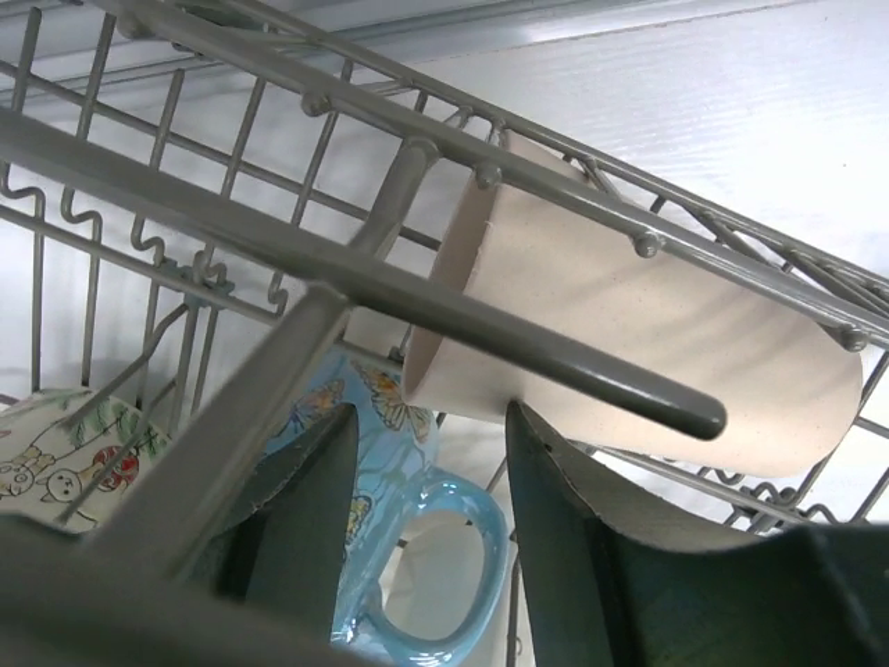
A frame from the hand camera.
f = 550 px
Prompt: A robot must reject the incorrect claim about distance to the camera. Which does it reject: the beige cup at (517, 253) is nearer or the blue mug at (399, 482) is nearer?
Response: the blue mug is nearer

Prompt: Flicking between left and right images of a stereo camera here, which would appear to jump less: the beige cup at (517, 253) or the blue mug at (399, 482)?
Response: the blue mug

